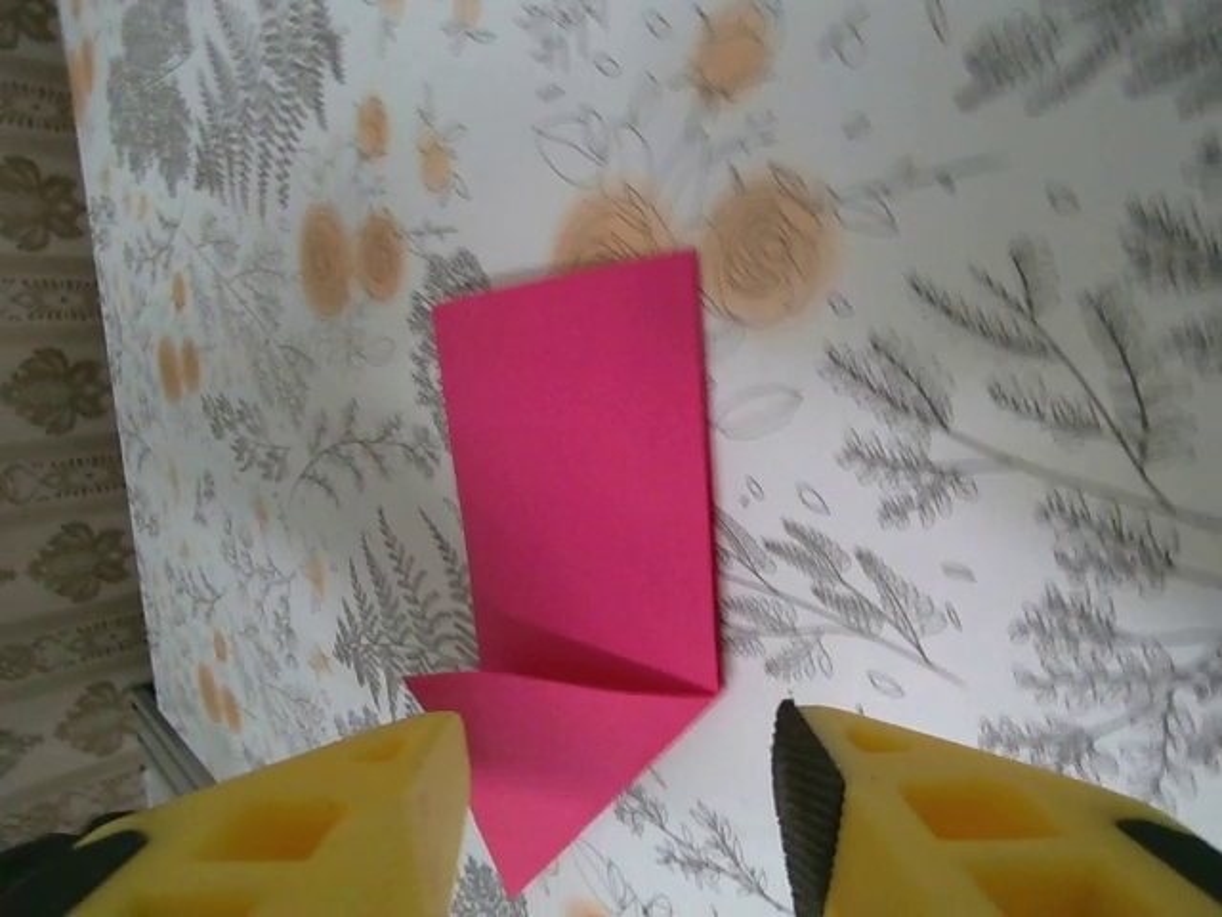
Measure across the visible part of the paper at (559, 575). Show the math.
Real size ≈ 15.5 cm
Edge pixels: (545, 280), (572, 839)
Size in the image = √((572 - 545)² + (839 - 280)²) = 560 px
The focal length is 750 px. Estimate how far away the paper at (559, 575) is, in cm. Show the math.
Depth = focal length × real size / size in the image = 750 × 15.5 / 560 = 20.8 cm
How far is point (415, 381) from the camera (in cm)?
23.9
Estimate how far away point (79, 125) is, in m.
0.489
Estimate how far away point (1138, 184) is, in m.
0.101
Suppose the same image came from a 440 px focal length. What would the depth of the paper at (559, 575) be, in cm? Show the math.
Depth = focal length × real size / size in the image = 440 × 15.5 / 560 = 12.2 cm
